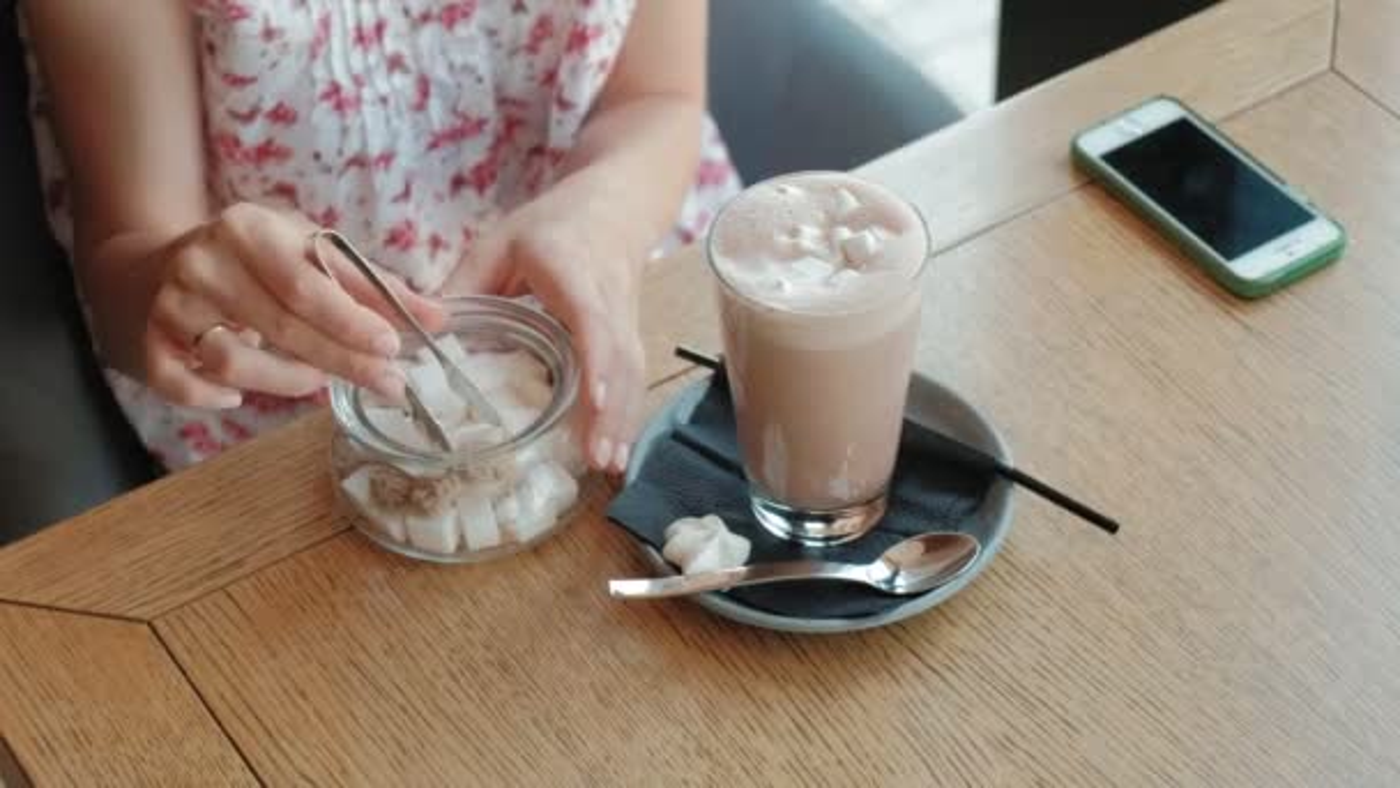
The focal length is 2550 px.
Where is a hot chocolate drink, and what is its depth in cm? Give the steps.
Location: (820, 344)
Edges: (820, 173), (820, 538)
Apparent span = 538 - 173 = 365 px
Physical span ≈ 12.0 cm
Distance from the camera = focal length · physical span / apparent span = 2550 · 12.0 / 365 = 83.8 cm
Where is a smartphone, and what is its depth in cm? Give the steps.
Location: (1210, 197)
Edges: (1097, 125), (1322, 266)
Apparent span = √((1322 - 1097)² + (266 - 125)²) = 266 px
Physical span ≈ 10.3 cm
Distance from the camera = focal length · physical span / apparent span = 2550 · 10.3 / 266 = 98.7 cm
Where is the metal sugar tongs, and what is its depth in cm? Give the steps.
Location: (417, 328)
Edges: (323, 229), (491, 425)
Apparent span = √((491 - 323)² + (425 - 229)²) = 258 px
Physical span ≈ 9.2 cm
Distance from the camera = focal length · physical span / apparent span = 2550 · 9.2 / 258 = 90.9 cm
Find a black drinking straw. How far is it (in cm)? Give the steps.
Location: (970, 457)
Edges: (680, 346), (1117, 521)
Apparent span = √((1117 - 680)² + (521 - 346)²) = 471 px
Physical span ≈ 16.7 cm
Distance from the camera = focal length · physical span / apparent span = 2550 · 16.7 / 471 = 90.4 cm
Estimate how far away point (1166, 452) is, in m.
0.907
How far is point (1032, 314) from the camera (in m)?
0.962
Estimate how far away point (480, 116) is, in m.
1.161
